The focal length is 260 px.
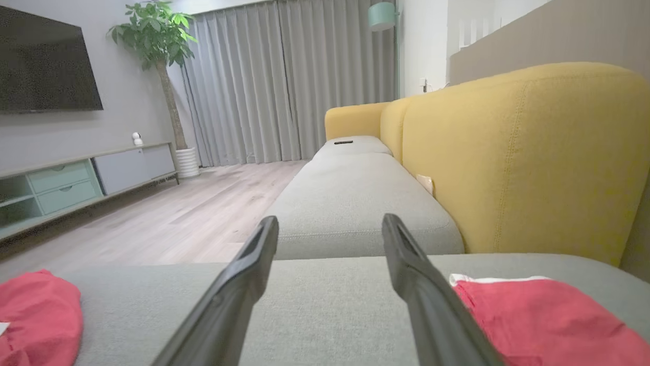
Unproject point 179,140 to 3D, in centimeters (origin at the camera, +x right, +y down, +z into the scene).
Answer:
(-184.3, -54.1, 331.6)

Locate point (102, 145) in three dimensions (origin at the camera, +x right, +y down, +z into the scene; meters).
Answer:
(-2.159, -0.361, 2.489)

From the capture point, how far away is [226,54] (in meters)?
3.699

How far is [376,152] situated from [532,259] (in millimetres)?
1285

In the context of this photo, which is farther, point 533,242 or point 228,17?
point 228,17

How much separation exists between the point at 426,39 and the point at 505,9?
0.662 m

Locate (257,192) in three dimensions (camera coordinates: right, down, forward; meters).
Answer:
(-0.613, 0.088, 2.354)

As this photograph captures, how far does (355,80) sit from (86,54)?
2884 mm

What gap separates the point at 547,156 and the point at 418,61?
2241 millimetres

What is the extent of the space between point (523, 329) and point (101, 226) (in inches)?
98.38

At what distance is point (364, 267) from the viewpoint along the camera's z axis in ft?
1.356

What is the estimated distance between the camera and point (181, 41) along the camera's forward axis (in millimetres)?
3008

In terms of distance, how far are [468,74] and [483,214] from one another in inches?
44.45

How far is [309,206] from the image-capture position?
770mm

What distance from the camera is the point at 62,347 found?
267 mm

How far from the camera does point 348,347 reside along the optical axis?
0.256 metres

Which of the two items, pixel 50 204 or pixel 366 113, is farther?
pixel 366 113

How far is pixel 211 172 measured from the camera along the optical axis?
11.955 ft

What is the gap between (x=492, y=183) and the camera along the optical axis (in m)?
0.549

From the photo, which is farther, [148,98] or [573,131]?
[148,98]

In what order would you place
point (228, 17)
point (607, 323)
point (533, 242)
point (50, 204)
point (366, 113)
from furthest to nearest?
point (228, 17), point (366, 113), point (50, 204), point (533, 242), point (607, 323)

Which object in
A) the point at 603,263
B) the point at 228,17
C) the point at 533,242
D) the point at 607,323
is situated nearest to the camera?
the point at 607,323

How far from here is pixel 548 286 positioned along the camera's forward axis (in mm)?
263
